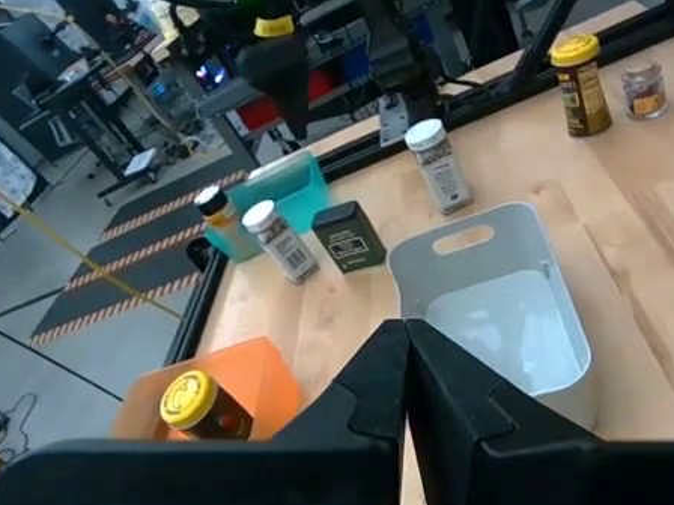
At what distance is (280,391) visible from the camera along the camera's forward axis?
463 millimetres

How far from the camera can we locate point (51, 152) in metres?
5.40

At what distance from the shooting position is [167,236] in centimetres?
323.1

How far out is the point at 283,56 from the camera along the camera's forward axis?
1.259 ft

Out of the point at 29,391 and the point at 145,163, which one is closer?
the point at 29,391

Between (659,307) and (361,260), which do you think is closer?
(659,307)

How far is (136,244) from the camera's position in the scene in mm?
3411

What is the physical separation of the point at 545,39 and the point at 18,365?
3294 millimetres

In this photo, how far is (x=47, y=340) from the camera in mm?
2981

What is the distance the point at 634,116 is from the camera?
0.55m

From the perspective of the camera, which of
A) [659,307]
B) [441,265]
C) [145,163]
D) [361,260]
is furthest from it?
[145,163]

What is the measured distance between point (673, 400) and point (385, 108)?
0.65 meters

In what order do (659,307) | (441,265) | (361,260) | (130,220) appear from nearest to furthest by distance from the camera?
(659,307), (441,265), (361,260), (130,220)

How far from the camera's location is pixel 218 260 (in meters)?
0.77

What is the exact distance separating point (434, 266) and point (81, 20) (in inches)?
161.46

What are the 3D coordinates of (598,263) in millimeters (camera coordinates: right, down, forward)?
(237, 10, 430)

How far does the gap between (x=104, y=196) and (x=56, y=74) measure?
1.20 m

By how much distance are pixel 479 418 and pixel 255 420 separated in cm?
38.4

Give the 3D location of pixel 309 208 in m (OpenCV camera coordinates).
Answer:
(-0.039, -0.064, 0.709)

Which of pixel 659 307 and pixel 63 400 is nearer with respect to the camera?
pixel 659 307

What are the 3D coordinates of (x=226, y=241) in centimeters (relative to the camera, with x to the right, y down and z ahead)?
(-16.2, -1.6, 72.9)

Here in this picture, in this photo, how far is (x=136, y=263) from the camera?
3146 millimetres

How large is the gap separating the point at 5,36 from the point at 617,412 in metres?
4.40
